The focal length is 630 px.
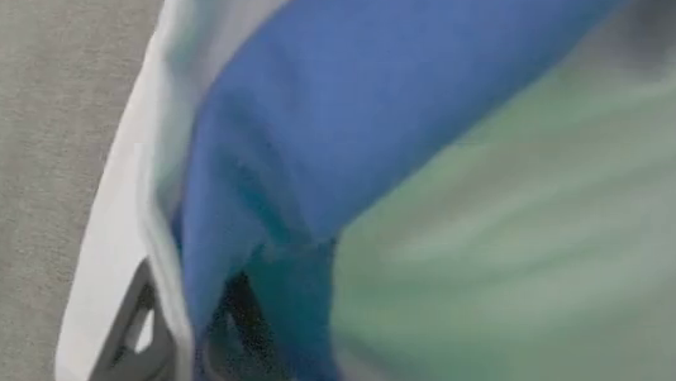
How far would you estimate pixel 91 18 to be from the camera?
0.298 m

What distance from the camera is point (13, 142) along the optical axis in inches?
11.87

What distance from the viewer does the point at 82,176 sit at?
0.267 m

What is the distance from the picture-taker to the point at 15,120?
0.306 meters

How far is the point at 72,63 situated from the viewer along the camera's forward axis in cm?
29.4

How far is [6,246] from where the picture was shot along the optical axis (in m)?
0.285

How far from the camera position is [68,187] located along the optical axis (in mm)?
270
